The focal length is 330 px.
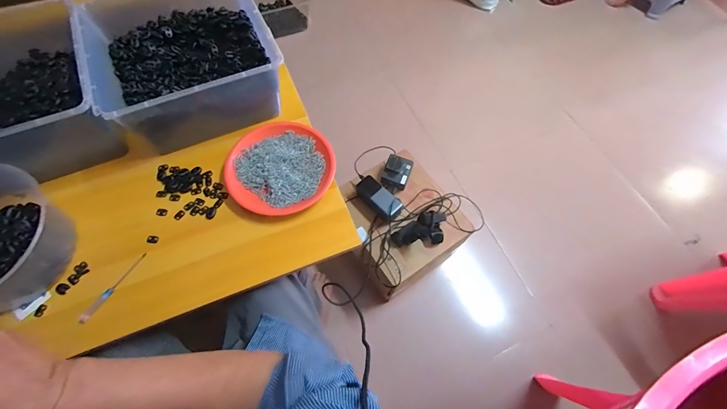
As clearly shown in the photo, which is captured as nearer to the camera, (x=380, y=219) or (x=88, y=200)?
(x=88, y=200)

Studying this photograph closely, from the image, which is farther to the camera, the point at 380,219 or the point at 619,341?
the point at 619,341

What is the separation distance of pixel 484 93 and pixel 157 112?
126.1 cm

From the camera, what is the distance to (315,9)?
1.50m

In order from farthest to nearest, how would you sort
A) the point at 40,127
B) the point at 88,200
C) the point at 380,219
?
the point at 380,219 → the point at 88,200 → the point at 40,127

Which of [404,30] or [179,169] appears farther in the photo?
[404,30]

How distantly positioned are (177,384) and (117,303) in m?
0.28

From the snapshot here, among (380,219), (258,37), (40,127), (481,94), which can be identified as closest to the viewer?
(40,127)

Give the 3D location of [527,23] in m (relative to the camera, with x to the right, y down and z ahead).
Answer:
(0.842, -0.930, 1.670)

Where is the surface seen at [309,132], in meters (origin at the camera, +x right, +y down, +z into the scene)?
(-0.104, -0.139, 0.627)

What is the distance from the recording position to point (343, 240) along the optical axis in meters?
0.56

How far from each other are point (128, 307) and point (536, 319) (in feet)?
3.40

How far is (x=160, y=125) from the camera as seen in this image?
579 mm

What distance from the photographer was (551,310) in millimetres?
990

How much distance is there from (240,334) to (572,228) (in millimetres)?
1085

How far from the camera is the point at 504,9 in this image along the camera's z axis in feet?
5.52

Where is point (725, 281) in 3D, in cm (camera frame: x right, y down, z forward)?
(98.7, 21.1, 88.9)

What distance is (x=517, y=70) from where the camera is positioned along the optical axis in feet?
4.96

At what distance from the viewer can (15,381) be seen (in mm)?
254

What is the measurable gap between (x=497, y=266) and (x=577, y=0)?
5.146 feet

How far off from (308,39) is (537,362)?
154.0cm

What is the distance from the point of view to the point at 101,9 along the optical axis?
0.61 meters

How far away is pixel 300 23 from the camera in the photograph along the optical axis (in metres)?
1.49
